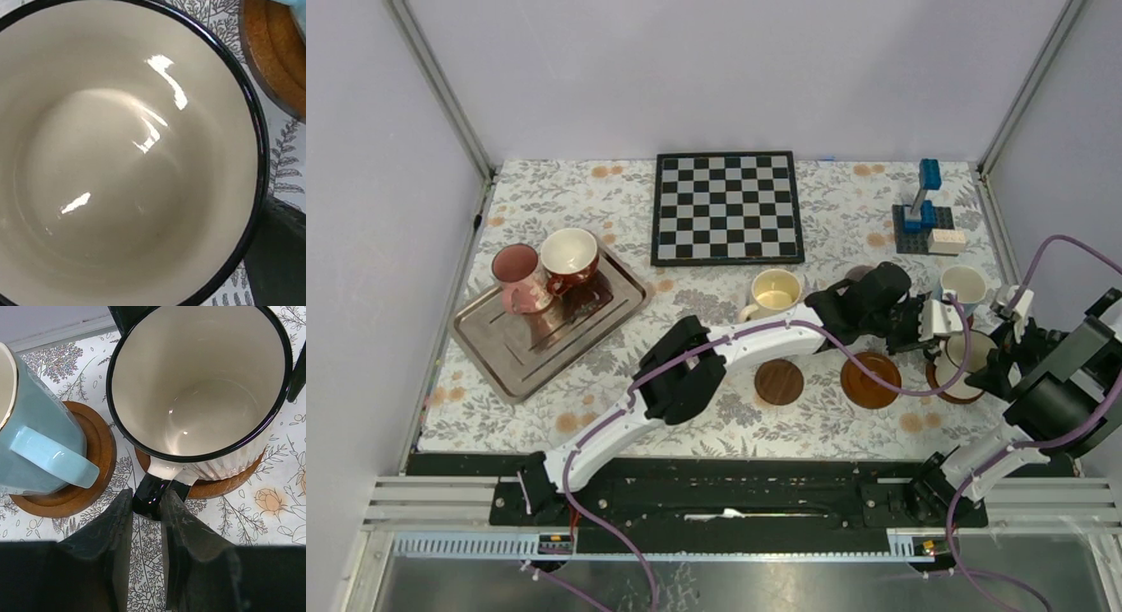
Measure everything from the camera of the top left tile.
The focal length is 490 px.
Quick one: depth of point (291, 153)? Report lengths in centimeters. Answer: 23.8 cm
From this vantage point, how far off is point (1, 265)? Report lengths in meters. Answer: 0.127 m
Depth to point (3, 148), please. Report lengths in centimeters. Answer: 13.9 cm
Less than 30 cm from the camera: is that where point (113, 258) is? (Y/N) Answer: Y
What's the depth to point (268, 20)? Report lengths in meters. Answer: 0.226 m
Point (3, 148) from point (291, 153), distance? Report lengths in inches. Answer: 5.8 in
